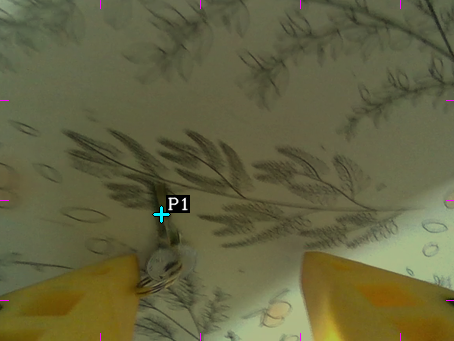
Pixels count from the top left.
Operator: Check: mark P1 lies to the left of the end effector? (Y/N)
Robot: Y
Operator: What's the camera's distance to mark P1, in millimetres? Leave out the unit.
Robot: 87
